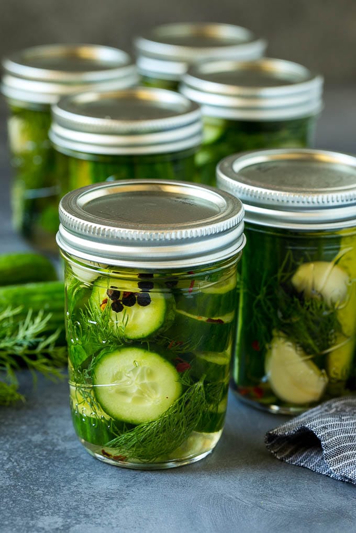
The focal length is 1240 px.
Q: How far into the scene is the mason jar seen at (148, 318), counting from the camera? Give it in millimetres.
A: 590 mm
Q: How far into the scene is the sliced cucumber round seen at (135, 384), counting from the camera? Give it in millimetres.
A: 601 mm
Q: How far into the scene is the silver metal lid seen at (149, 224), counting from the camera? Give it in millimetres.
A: 594 mm
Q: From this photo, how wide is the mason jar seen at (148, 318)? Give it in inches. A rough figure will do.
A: 3 in
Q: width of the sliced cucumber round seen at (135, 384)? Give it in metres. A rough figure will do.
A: 0.04 m
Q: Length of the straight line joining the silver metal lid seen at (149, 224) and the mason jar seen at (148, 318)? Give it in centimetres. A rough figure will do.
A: 4 cm
